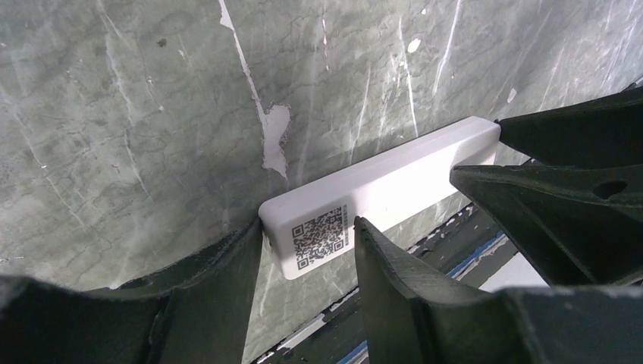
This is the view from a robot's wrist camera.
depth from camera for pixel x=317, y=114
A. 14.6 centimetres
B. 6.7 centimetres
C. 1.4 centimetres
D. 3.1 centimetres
A
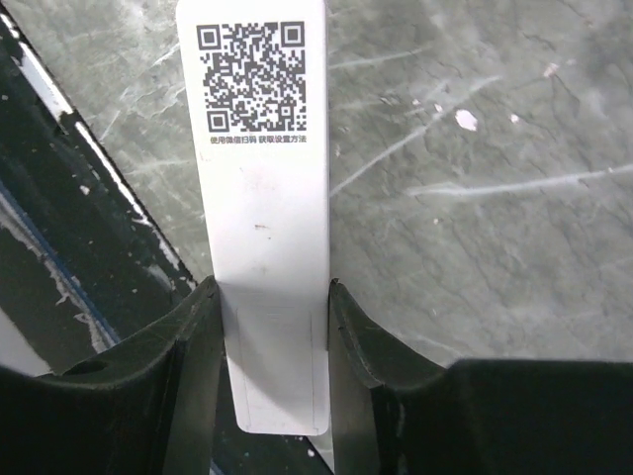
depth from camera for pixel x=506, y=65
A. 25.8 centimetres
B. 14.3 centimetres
B
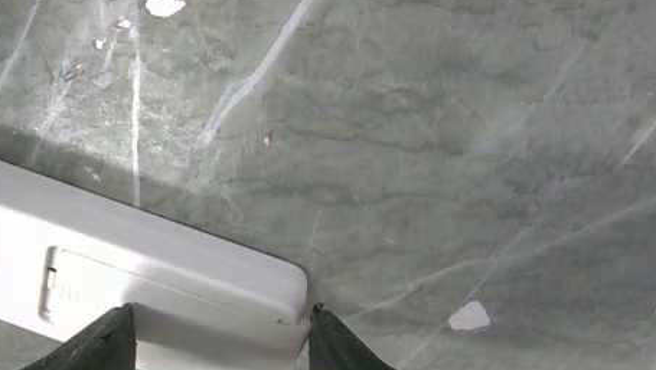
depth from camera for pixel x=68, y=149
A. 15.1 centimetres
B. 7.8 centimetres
A
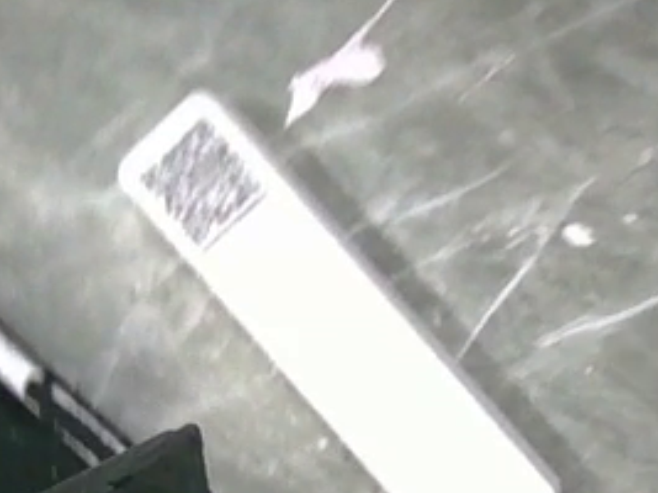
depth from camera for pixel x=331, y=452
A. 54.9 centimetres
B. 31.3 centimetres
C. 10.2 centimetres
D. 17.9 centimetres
B
